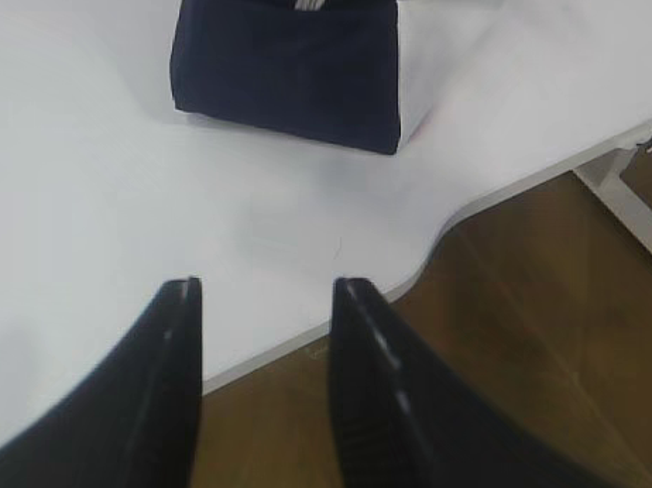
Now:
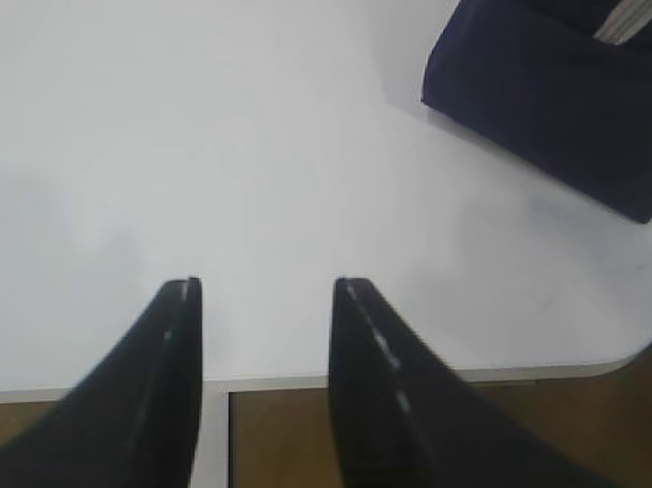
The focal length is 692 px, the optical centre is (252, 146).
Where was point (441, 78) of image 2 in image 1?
[186, 83]
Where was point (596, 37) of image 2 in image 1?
[297, 8]
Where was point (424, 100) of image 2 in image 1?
[179, 107]
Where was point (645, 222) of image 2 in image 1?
[392, 153]
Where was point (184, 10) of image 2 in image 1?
out of view
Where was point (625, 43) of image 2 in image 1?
[322, 5]
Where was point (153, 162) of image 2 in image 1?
out of view
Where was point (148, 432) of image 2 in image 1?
on the gripper
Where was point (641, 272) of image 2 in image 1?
[403, 197]
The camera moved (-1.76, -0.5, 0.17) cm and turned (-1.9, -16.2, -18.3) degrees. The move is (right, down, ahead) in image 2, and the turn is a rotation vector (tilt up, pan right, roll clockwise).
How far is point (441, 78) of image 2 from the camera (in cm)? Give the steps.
In image 1: (186, 83)
Lens distortion: small
Corrected for the turn = (186, 83) rotated by (1.9, 16.2, 18.3) degrees = (408, 72)
Shift in x = 408 - 441 = -33 px
Pixels from centre = 408 - 252 = 156 px
Depth = (focal length · move right - pixels from centre · move ahead) / shift = (692 · (-1.76) - 156 · 0.17) / (-33) = (-1217.92 - 26.52) / (-33) = -1244.44 / (-33) = 37.7 cm
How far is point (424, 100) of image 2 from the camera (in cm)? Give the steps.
In image 1: (179, 107)
Lens distortion: small
Corrected for the turn = (179, 107) rotated by (1.9, 16.2, 18.3) degrees = (393, 94)
Shift in x = 393 - 424 = -31 px
Pixels from centre = 393 - 252 = 141 px
Depth = (focal length · move right - pixels from centre · move ahead) / shift = (692 · (-1.76) - 141 · 0.17) / (-31) = (-1217.92 - 23.97) / (-31) = -1241.89 / (-31) = 40.1 cm
